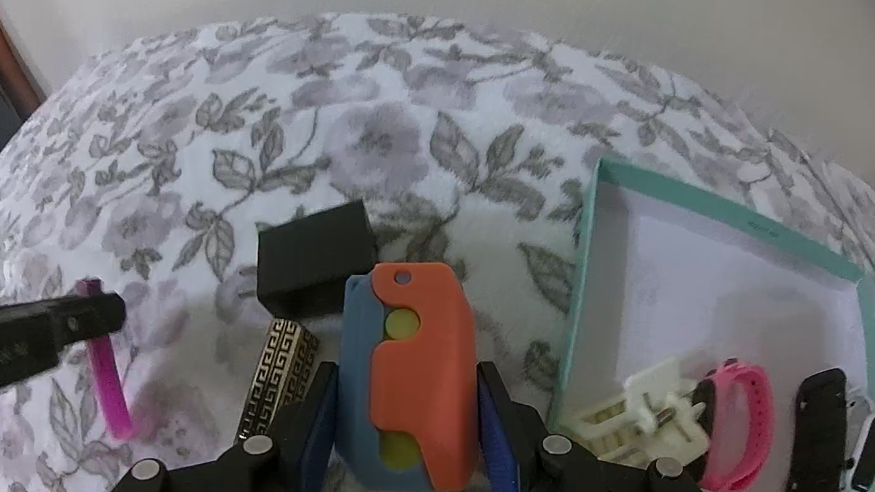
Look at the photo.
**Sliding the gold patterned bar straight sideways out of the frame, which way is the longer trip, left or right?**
Right

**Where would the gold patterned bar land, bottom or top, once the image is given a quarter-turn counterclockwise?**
Bottom

